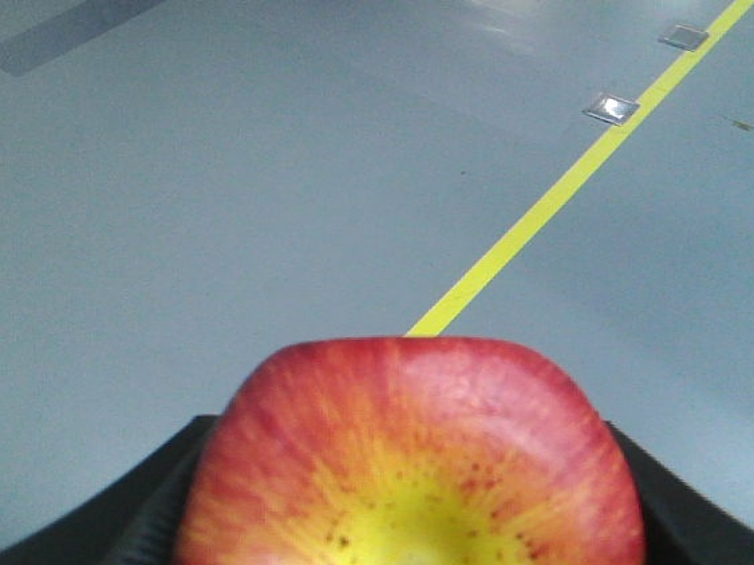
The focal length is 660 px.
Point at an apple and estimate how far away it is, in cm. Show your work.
Location: (397, 489)
Opposite edges: (190, 490), (635, 490)
Apparent size = 635 − 190 = 445 px
Actual size ≈ 6.0 cm
Depth = focal length × actual size ÷ apparent size = 660 × 6.0 ÷ 445 = 8.9 cm
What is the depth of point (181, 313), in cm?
144.2
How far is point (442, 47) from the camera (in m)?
2.062
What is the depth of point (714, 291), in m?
1.401
